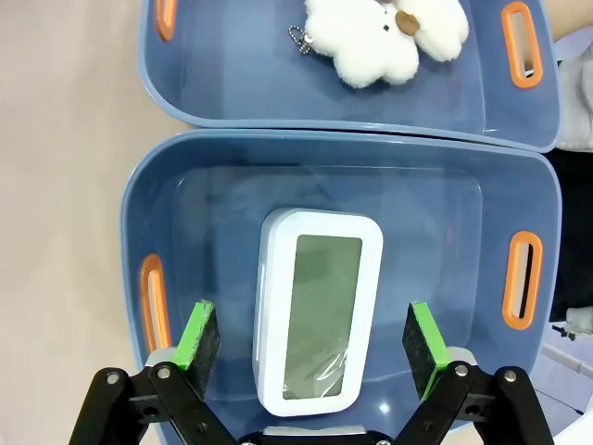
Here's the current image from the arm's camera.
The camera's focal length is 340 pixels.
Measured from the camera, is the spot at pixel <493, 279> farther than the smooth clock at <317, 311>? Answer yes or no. yes
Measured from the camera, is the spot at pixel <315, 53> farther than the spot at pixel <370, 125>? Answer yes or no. yes
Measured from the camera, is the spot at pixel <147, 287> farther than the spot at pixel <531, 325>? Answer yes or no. no
